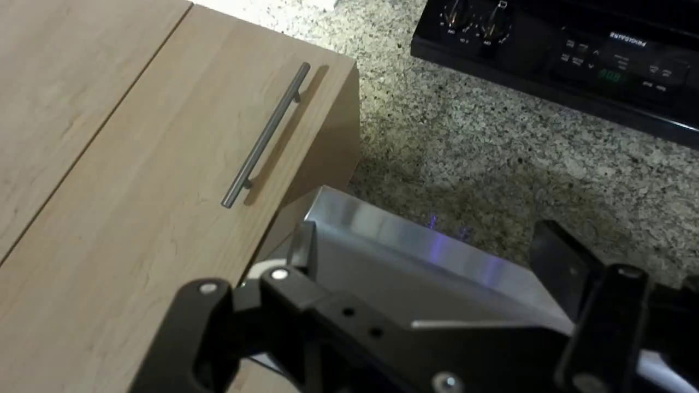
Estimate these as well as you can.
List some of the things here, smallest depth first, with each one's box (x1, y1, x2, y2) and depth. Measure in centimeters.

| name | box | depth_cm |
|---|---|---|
| stainless steel range hood | [247, 187, 697, 393] | 29.5 |
| light wood cabinet | [0, 7, 359, 393] | 43.9 |
| light wood cabinet | [0, 0, 190, 263] | 53.6 |
| black stove | [411, 0, 699, 148] | 77.4 |

